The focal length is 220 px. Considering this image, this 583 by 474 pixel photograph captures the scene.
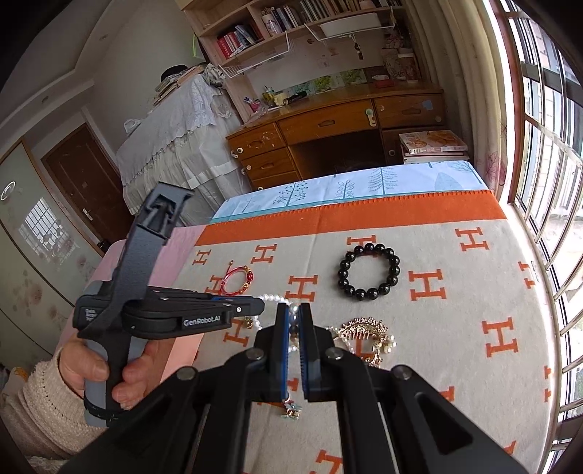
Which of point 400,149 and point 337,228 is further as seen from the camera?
point 400,149

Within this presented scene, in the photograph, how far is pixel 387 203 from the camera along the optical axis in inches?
14.23

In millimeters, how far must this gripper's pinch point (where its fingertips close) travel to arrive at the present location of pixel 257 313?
113

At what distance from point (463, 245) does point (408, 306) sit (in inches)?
4.97

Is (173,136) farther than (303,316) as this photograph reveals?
Yes

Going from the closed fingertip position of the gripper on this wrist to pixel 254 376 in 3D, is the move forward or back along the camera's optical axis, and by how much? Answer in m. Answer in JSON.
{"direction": "back", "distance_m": 0.059}

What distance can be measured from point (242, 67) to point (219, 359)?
1.666 m

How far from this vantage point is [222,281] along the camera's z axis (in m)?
0.384

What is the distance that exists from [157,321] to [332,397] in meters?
0.107

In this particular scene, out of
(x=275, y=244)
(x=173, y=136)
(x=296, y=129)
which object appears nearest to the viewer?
(x=275, y=244)

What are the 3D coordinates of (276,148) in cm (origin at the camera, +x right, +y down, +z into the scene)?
(-8.7, -56.0, 113.0)

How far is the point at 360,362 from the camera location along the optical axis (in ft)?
0.233

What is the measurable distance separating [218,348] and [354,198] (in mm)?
355

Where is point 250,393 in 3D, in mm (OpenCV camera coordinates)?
(-14, 47, 63)

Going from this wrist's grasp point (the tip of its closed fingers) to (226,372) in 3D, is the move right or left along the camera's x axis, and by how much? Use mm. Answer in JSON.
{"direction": "left", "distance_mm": 23}

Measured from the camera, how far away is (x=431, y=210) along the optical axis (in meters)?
0.310

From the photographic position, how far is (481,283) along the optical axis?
0.201 m

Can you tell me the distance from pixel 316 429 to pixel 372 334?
4.90 inches

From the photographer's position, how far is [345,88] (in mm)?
1091

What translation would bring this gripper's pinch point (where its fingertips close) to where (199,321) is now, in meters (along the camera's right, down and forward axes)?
(-0.063, 0.010, 0.006)

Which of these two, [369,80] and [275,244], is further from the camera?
[369,80]

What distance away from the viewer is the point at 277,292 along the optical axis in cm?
32.7

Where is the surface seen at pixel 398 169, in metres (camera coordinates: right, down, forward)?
(0.229, -0.176, 0.421)

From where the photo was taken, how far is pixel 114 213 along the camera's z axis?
7.994 ft

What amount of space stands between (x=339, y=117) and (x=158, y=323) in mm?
1070

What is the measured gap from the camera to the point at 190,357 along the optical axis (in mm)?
291

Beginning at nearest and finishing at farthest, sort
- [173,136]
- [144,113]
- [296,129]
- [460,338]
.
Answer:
1. [460,338]
2. [296,129]
3. [173,136]
4. [144,113]
